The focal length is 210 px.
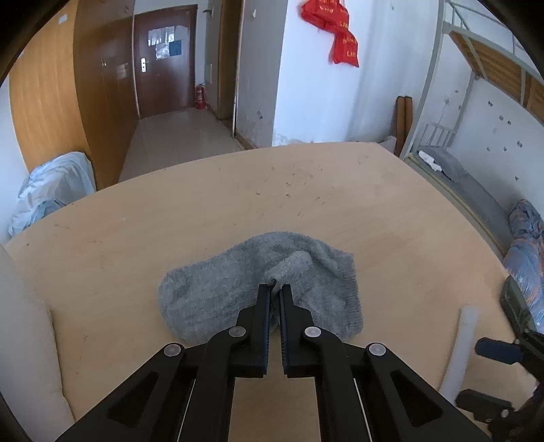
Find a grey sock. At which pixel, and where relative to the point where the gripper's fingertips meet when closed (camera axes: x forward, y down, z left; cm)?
(238, 292), offset (-0.7, -0.1, 2.1)

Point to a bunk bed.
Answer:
(480, 199)

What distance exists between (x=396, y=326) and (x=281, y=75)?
137.8cm

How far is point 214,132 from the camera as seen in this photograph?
212.8 centimetres

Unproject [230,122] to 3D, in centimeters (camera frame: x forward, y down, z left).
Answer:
(225.2, -139.9, 52.2)

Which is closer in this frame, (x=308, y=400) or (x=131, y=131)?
(x=308, y=400)

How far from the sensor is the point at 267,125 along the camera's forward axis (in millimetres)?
1345

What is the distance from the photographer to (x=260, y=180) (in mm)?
232

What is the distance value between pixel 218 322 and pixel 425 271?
0.191m

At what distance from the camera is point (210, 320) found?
0.382 ft

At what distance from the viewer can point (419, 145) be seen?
113.4 cm

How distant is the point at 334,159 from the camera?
0.946ft

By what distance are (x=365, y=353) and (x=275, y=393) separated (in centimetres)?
6.8

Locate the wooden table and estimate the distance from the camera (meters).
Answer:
[238, 204], 0.200 meters

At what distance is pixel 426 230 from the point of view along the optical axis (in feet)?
0.677

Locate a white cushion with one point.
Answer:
[23,340]

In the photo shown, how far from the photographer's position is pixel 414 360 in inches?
4.28

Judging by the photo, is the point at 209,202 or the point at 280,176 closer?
the point at 209,202

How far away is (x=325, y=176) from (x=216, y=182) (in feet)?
0.435

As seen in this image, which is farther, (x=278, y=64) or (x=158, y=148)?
(x=158, y=148)

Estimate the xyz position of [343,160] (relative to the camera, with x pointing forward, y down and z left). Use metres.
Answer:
(0.289, -0.114, -0.106)
